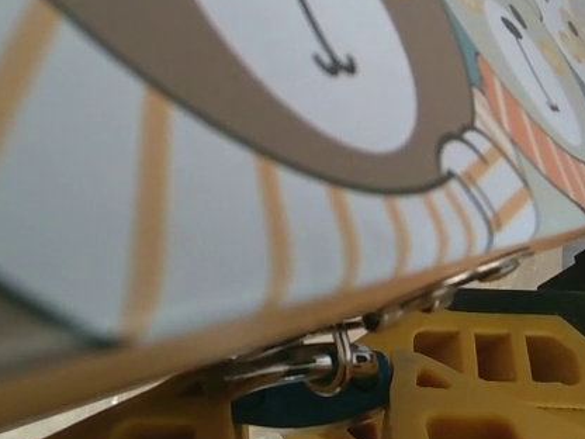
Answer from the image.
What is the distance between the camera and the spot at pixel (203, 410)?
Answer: ~3.0 inches
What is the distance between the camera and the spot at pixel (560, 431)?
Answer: ~2.6 inches
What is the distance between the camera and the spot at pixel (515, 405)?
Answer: ~2.8 inches
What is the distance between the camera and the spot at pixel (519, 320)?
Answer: ~4.6 inches
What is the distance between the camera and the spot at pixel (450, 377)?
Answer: ~3.2 inches
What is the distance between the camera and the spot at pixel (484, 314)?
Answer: ~4.7 inches
